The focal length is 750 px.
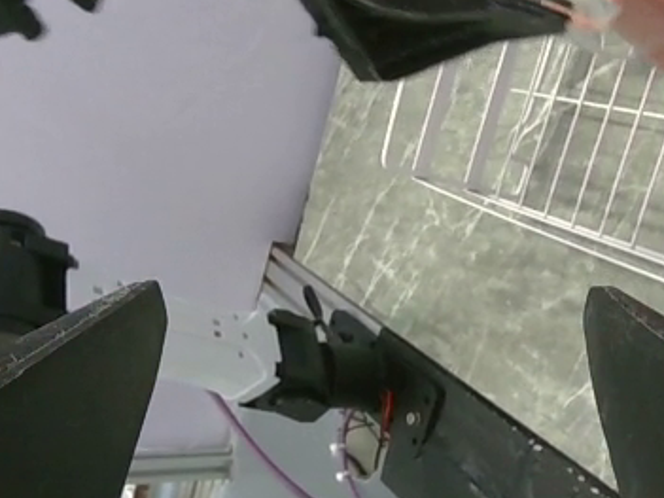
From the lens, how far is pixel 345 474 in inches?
30.08

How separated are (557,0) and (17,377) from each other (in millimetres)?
242

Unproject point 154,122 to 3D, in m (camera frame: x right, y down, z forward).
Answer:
(-0.203, -0.146, 0.866)

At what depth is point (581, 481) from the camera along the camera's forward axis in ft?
1.70

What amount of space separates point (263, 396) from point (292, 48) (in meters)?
0.46

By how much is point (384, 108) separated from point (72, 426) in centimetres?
71.4

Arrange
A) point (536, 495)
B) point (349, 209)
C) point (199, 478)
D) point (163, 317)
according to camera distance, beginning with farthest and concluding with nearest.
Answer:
point (199, 478) → point (349, 209) → point (536, 495) → point (163, 317)

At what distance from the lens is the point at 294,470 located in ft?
2.83

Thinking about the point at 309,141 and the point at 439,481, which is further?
the point at 309,141

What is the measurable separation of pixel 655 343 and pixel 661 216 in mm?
420

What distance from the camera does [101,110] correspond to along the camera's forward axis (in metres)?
0.84

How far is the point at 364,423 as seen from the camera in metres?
0.75

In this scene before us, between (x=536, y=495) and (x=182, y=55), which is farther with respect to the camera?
(x=182, y=55)

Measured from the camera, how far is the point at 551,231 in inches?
22.40

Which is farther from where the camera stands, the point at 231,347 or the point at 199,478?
the point at 199,478

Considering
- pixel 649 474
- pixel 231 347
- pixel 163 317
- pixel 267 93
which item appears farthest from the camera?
pixel 267 93

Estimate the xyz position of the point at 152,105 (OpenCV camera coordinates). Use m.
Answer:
(-0.203, -0.164, 0.859)

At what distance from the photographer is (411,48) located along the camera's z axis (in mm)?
287

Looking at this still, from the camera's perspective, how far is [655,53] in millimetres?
373

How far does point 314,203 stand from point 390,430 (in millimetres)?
310

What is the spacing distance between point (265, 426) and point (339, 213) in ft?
0.94

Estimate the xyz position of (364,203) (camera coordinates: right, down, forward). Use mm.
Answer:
(36, -50, 812)

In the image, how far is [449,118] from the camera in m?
0.70
